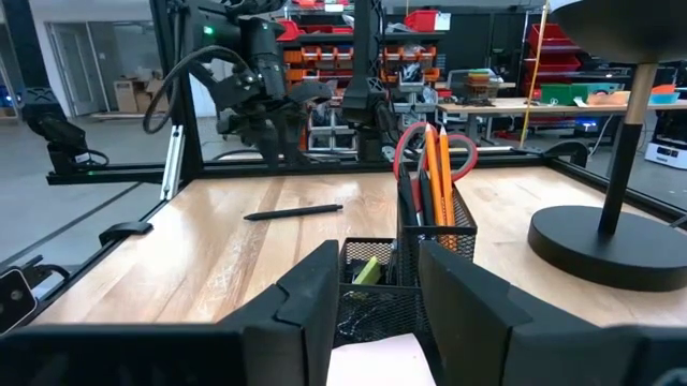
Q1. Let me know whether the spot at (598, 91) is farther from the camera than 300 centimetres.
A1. no

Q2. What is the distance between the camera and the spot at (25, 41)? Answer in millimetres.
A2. 579 millimetres

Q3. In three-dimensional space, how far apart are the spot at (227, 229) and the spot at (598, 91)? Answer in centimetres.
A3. 266.0 centimetres

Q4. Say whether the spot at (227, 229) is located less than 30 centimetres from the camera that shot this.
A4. no

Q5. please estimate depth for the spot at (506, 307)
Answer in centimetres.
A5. 6.3 centimetres

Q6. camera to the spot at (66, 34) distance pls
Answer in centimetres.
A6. 435.8 centimetres

